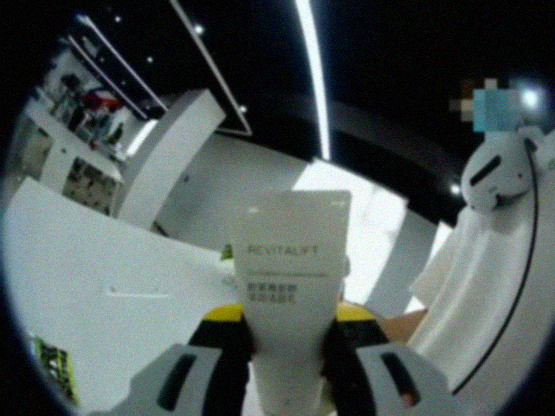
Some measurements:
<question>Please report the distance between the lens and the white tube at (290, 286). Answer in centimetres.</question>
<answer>Looking through the camera, the white tube at (290, 286) is about 7.5 cm away.</answer>
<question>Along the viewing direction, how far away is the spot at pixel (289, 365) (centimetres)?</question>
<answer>Measured from the camera, the spot at pixel (289, 365) is 8.4 cm away.</answer>
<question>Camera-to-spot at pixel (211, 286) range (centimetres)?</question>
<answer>The distance between the camera and the spot at pixel (211, 286) comes out to 85.8 cm.</answer>
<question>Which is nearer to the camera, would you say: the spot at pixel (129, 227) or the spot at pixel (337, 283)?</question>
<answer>In the depth comparison of the spot at pixel (129, 227) and the spot at pixel (337, 283), the closer one is the spot at pixel (337, 283).</answer>
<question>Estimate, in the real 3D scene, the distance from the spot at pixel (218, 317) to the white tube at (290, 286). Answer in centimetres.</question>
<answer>Going straight from the spot at pixel (218, 317) to the white tube at (290, 286) covers 4.8 cm.</answer>
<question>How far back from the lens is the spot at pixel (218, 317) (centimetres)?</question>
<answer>The estimated depth of the spot at pixel (218, 317) from the camera is 8.6 cm.</answer>
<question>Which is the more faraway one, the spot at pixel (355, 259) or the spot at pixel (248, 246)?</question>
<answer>Given the spot at pixel (355, 259) and the spot at pixel (248, 246), the farther one from the lens is the spot at pixel (355, 259).</answer>
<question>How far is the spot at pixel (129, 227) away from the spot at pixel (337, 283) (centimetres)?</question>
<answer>From the spot at pixel (129, 227) to the spot at pixel (337, 283) it is 113.3 cm.</answer>
